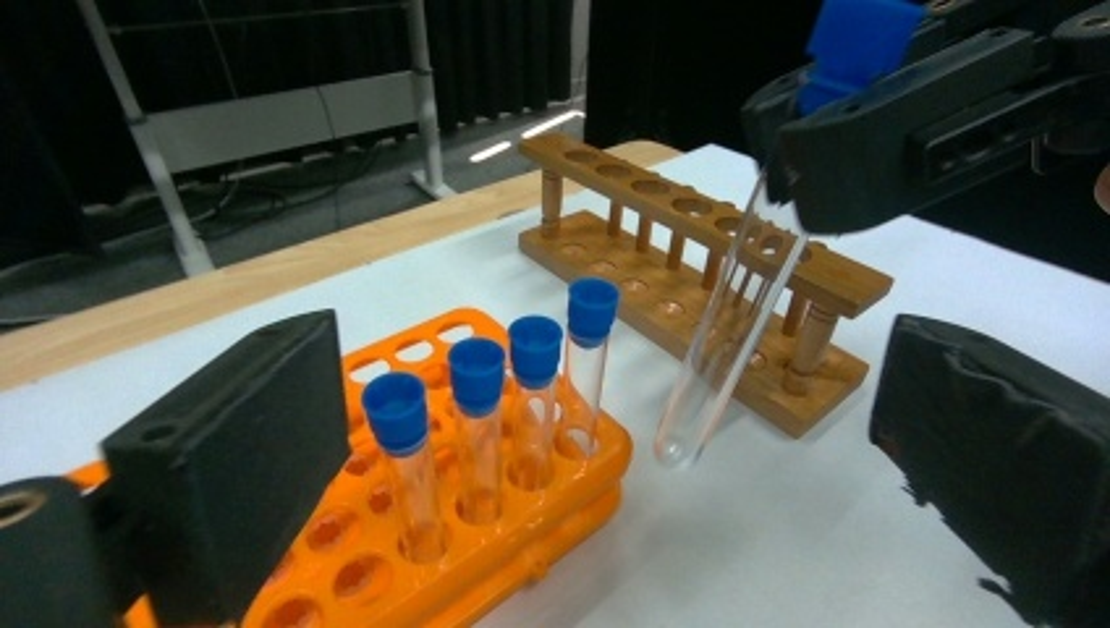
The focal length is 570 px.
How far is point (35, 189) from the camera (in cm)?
127.9
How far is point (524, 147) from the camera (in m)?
0.38
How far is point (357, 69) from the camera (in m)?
1.99
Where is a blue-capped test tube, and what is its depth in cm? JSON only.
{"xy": [532, 331], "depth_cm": 17.2}
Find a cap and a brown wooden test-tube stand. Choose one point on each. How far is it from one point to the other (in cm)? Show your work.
Cap: pixel (475, 357), depth ≈ 16.1 cm
Brown wooden test-tube stand: pixel (802, 372), depth ≈ 28.7 cm
Difference in the image plane ≈ 14.8 cm
Depth difference = 28.7 − 16.1 = 12.6 cm
Total distance = √(difference in the image plane² + depth difference²) = √(14.8² + 12.6²) = 19.4 cm
